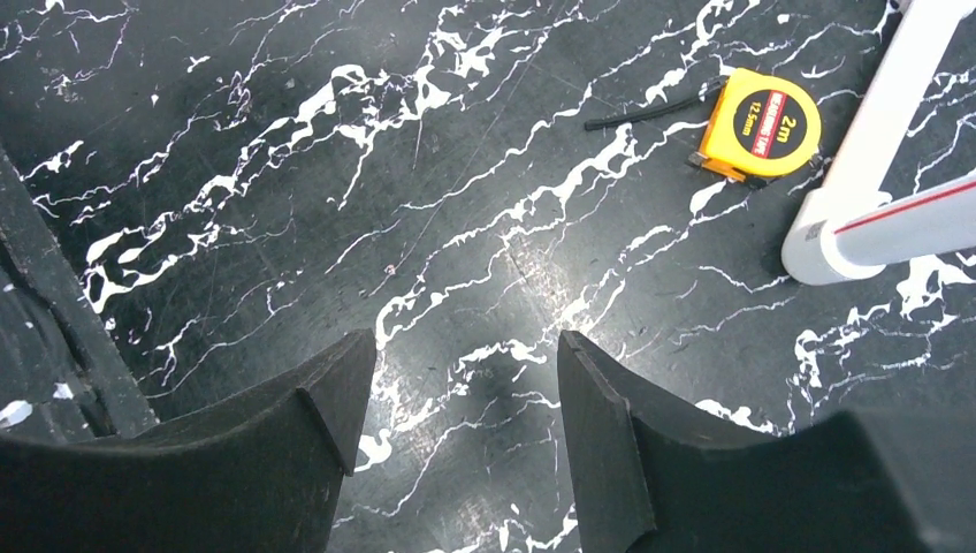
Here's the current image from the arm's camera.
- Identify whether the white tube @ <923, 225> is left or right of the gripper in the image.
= right
